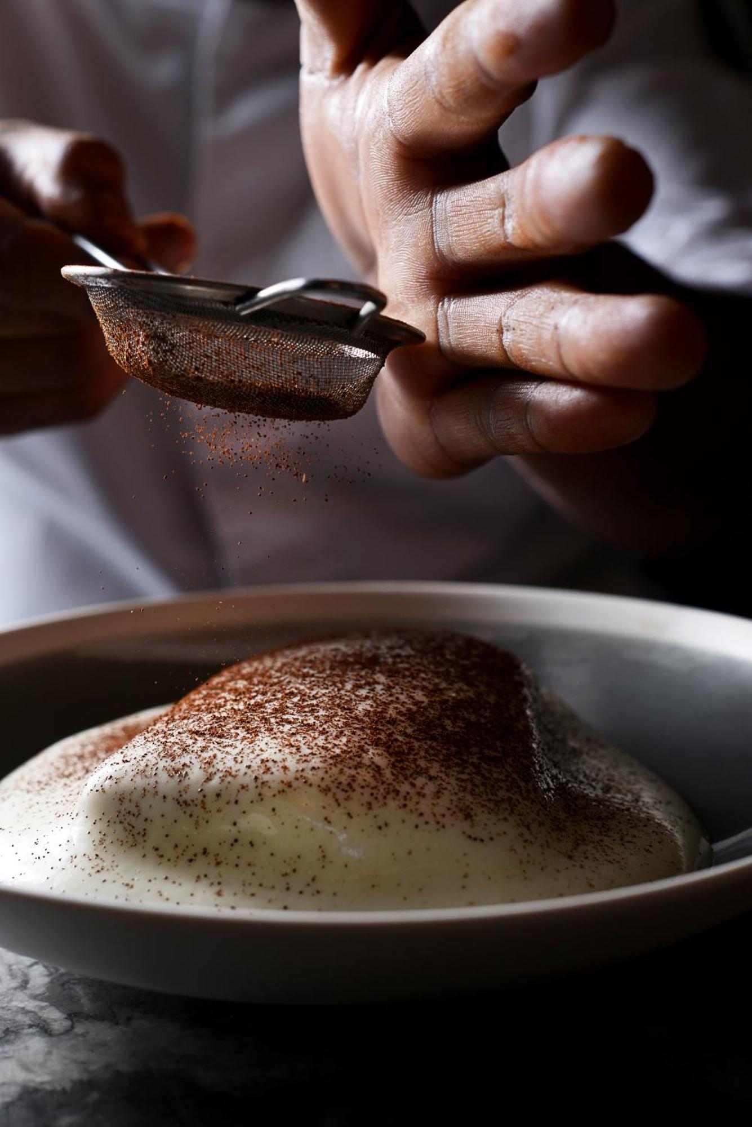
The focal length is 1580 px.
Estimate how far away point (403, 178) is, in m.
0.333
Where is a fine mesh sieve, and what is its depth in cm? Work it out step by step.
Location: (244, 338)
Edges: (65, 277), (423, 338)
Size in pixels = √((423 - 65)² + (338 - 277)²) = 363 px
Actual size ≈ 7.7 cm
Depth = focal length × actual size / size in pixels = 1580 × 7.7 / 363 = 33.5 cm
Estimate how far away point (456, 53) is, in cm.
28.8
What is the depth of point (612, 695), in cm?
41.8
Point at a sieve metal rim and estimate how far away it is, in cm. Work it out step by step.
Location: (230, 300)
Edges: (64, 269), (422, 337)
Size in pixels = √((422 - 64)² + (337 - 269)²) = 364 px
Actual size ≈ 7.3 cm
Depth = focal length × actual size / size in pixels = 1580 × 7.3 / 364 = 31.7 cm
